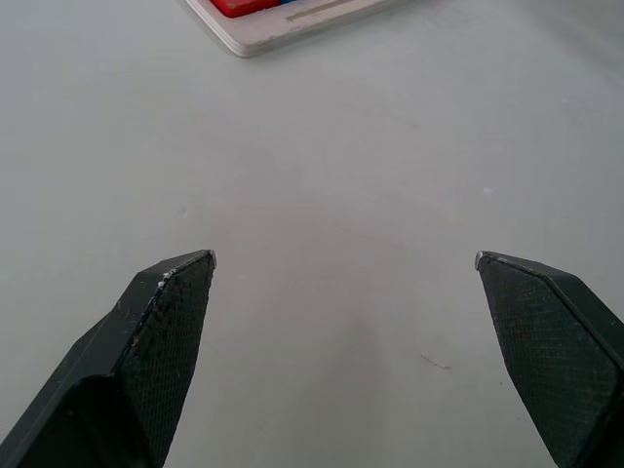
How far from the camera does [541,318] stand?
0.073 m

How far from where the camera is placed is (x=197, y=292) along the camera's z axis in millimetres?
86

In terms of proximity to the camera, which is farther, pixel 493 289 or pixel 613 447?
pixel 493 289

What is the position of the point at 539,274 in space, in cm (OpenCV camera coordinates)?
(4.5, 0.8, 7.6)

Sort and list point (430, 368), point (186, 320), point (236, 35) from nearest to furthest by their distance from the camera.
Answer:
point (186, 320), point (430, 368), point (236, 35)

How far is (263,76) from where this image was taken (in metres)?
0.183

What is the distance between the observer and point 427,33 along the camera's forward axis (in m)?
0.229

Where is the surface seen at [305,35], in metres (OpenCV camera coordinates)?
(-0.003, -0.105, 0.201)

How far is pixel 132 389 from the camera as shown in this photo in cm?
5.8

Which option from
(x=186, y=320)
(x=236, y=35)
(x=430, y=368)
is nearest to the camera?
(x=186, y=320)

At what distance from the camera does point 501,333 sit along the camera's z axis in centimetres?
9.1

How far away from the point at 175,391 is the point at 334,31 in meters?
0.201

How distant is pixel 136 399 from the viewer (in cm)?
5.9

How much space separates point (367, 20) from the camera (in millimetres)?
221

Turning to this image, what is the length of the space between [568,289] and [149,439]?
78 mm

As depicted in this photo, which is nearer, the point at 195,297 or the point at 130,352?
the point at 130,352

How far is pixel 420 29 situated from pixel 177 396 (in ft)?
0.780

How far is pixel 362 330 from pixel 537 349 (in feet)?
0.181

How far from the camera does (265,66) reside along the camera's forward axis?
18.6 centimetres

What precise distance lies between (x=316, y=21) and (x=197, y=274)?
0.173 m

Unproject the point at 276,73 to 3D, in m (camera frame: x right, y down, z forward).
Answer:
(-0.017, -0.078, 0.185)

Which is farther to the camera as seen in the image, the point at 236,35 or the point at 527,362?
the point at 236,35
